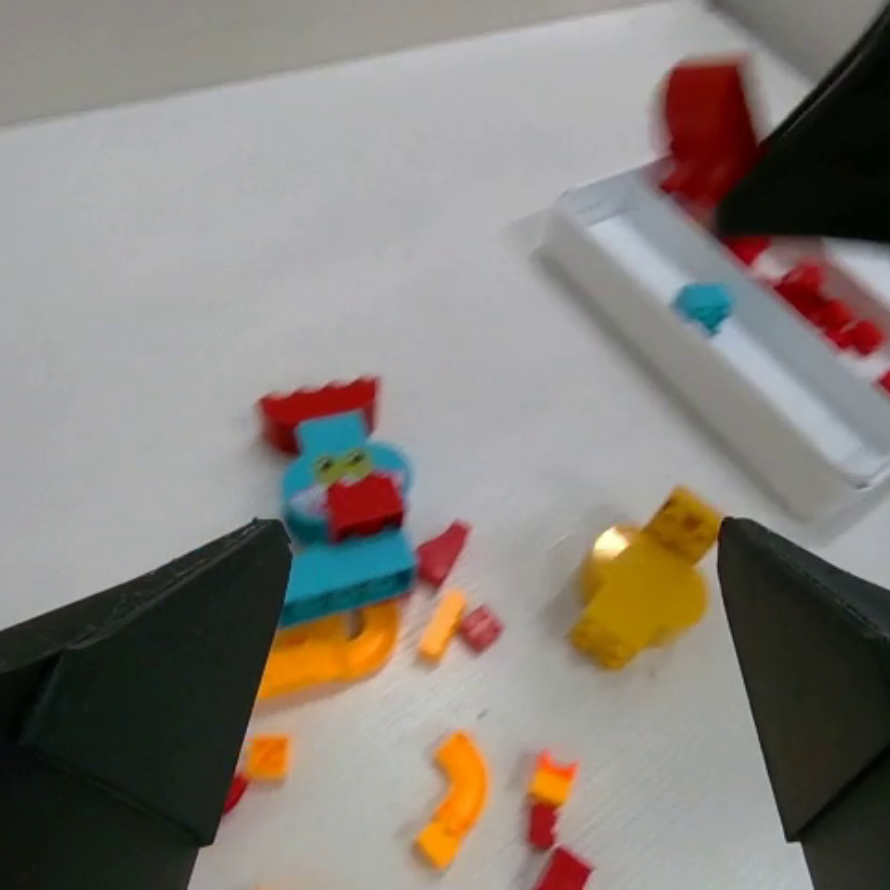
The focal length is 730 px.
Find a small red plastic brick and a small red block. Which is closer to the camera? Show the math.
Small red plastic brick: at (440, 551), depth ≈ 35.7 cm
Small red block: at (544, 814), depth ≈ 30.9 cm
Compare the depths: 30.9 < 35.7
Closer to the camera: small red block
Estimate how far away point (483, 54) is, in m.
0.629
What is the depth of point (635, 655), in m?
0.337
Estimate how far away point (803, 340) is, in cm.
47.1
